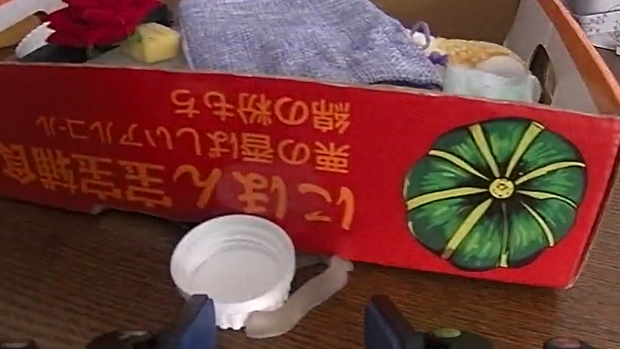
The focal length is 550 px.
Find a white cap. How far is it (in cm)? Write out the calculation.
Position in the image: (237, 259)
Opposite edges: (185, 296), (289, 238)
Size in the image = sqrt((289 - 185)^2 + (296 - 238)^2) = 119 px
Actual size ≈ 4.0 cm
Depth = focal length * actual size / size in the image = 550 * 4.0 / 119 = 18.5 cm
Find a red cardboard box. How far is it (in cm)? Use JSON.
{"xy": [386, 175], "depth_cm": 17.7}
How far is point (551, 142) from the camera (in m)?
0.153
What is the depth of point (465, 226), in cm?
17.8
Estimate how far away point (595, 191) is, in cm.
15.7
